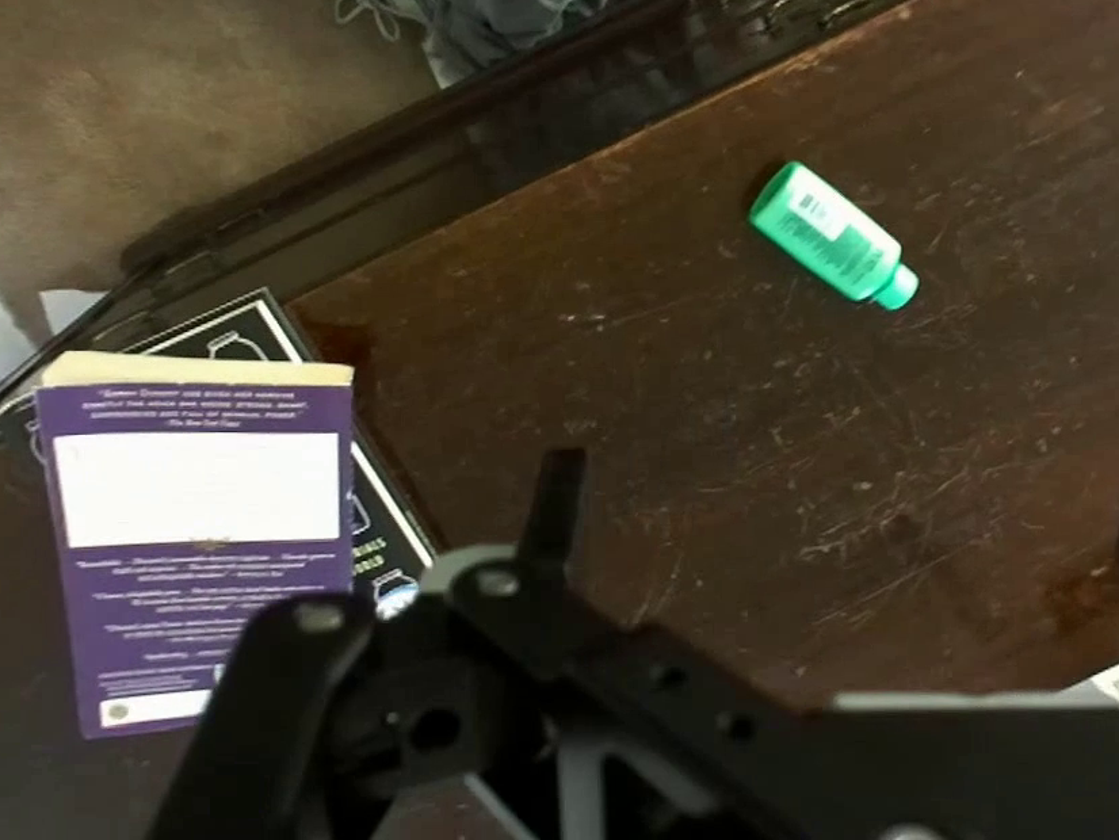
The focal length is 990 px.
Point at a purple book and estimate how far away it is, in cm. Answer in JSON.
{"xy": [157, 623], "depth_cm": 52.8}
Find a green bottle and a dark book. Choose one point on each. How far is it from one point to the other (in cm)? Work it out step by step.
Green bottle: pixel (827, 231), depth ≈ 50.9 cm
Dark book: pixel (379, 529), depth ≈ 54.6 cm
Offset in the image plane ≈ 28.8 cm
Depth offset = 54.6 − 50.9 = 3.7 cm
Total distance = √(offset in the image plane² + depth offset²) = √(28.8² + 3.7²) = 29.0 cm
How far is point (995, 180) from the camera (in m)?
0.540
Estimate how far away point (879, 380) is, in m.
0.576
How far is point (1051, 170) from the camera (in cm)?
54.3
